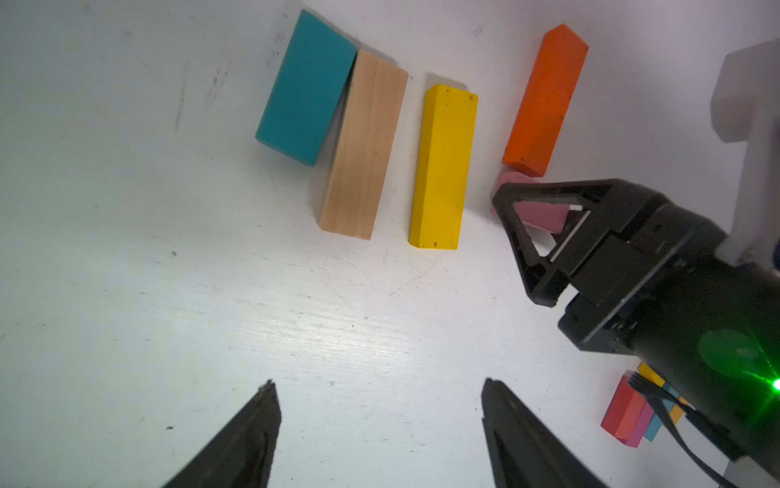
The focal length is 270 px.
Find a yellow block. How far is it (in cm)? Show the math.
Position in the image: (451, 104)
Edges: (418, 164), (468, 171)
Span in pixels = √((468 − 418)² + (171 − 164)²) = 50 px
True span ≈ 3.1 cm
Distance from the camera = focal length × true span ÷ span in pixels = 270 × 3.1 ÷ 50 = 16.7 cm
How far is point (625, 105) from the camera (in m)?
0.226
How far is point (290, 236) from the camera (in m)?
0.152
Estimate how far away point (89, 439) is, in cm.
13.6
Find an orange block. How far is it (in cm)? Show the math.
Position in the image: (551, 87)
Edges: (525, 92), (568, 107)
Span in pixels = √((568 − 525)² + (107 − 92)²) = 46 px
True span ≈ 3.1 cm
Distance from the camera = focal length × true span ÷ span in pixels = 270 × 3.1 ÷ 46 = 18.2 cm
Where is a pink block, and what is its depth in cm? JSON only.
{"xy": [646, 415], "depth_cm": 30.2}
